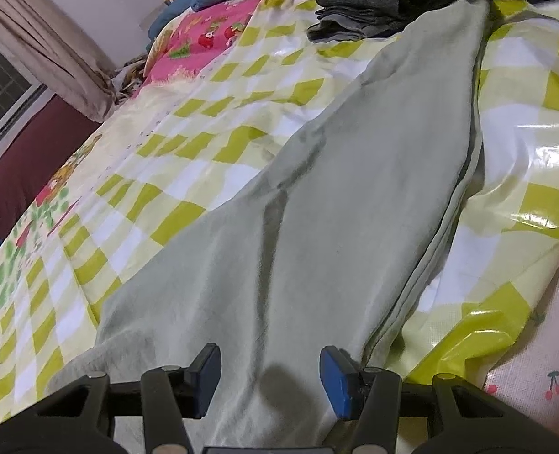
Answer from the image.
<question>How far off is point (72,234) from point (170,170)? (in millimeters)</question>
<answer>roughly 232 mm</answer>
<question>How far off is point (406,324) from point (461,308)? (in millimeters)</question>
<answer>roughly 30 mm</answer>
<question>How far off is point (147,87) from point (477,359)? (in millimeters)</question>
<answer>roughly 1060 mm</answer>
